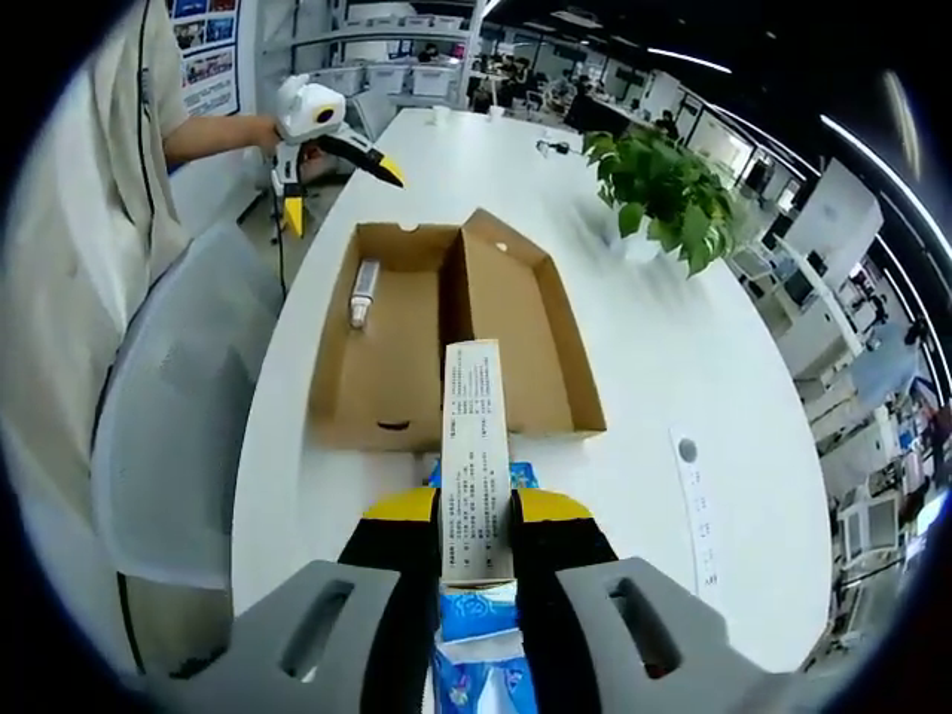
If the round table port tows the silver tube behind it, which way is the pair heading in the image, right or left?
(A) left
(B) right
B

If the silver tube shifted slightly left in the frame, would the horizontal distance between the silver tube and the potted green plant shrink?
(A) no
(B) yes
A

